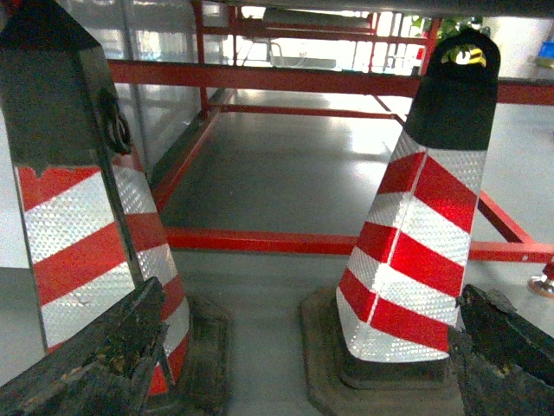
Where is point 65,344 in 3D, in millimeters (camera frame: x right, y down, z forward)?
(-46, 27, 73)

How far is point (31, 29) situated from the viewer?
1.171 feet

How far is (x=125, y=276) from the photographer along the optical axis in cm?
46.1

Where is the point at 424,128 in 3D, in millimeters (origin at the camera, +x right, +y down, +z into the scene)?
(199, -124, 496)

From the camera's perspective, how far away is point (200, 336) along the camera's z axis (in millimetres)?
727

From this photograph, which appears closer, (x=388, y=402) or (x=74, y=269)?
(x=74, y=269)

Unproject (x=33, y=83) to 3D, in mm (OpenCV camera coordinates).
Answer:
(-263, -139, 365)

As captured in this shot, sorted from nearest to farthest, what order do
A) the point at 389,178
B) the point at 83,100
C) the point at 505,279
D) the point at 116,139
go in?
1. the point at 83,100
2. the point at 116,139
3. the point at 389,178
4. the point at 505,279

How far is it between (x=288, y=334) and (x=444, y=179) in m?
0.50

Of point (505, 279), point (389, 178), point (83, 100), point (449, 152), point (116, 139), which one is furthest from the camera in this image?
point (505, 279)

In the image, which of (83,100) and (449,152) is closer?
(83,100)

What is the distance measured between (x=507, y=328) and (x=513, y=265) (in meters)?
1.21

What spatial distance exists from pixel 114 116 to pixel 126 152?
0.159 ft

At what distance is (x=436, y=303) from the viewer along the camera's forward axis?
603 millimetres

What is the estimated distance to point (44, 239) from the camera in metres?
0.43

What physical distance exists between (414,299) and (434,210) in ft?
0.54

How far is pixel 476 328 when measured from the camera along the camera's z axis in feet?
0.30

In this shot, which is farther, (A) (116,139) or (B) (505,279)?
(B) (505,279)

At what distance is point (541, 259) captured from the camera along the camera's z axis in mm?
916

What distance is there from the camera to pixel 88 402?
0.07m

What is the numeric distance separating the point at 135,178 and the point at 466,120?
46.1cm

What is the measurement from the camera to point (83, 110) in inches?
15.00

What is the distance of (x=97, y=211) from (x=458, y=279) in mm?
552
